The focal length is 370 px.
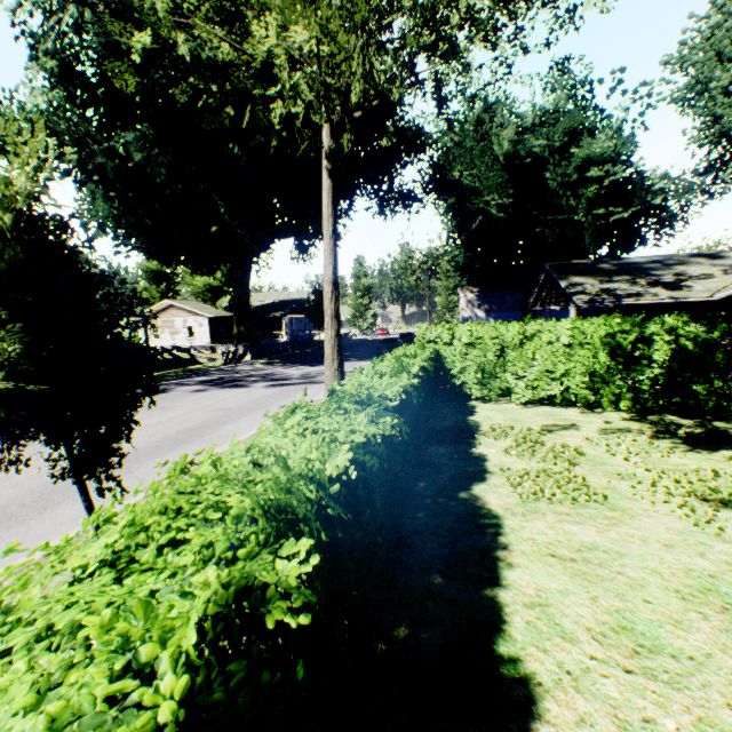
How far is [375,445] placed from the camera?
3.96 m

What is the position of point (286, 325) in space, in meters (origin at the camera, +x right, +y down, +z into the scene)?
(-16.61, -8.49, 76.50)

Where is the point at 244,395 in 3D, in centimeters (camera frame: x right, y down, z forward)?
(-574, 137, 1723)

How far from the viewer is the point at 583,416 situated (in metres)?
11.4

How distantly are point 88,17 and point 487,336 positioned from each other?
27641mm

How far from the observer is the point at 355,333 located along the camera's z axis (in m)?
67.8

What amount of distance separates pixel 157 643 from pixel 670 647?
472 cm

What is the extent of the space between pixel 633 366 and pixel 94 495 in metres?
14.4

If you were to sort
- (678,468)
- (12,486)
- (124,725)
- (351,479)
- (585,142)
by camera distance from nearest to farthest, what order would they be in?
(124,725) → (351,479) → (678,468) → (12,486) → (585,142)

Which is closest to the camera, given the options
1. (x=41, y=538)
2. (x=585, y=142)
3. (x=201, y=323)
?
(x=41, y=538)

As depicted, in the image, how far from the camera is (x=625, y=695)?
3.13 metres

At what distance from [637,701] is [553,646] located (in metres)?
0.70

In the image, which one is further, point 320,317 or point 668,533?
point 320,317

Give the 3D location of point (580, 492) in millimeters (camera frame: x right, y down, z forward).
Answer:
(3870, 2281, 6605)

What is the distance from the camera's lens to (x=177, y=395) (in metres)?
17.9

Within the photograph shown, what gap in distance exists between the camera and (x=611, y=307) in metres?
25.0

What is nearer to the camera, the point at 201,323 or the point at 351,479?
the point at 351,479

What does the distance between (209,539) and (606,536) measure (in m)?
5.65

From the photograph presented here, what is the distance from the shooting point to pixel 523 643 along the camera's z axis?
12.1ft

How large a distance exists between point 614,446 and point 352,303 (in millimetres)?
65684

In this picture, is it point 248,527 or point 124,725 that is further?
point 248,527

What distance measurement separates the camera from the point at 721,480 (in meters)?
6.88

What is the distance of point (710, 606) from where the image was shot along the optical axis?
4.02m
